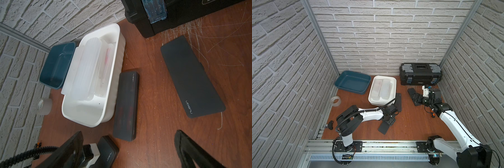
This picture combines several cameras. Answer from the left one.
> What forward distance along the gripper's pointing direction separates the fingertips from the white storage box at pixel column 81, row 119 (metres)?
Measured along the approach axis, the fingertips are short of the white storage box at pixel column 81, row 119 by 0.178 m.
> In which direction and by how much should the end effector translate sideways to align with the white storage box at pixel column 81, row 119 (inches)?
The arm's lateral step to align the jaws with the white storage box at pixel column 81, row 119 is 6.7 in left.
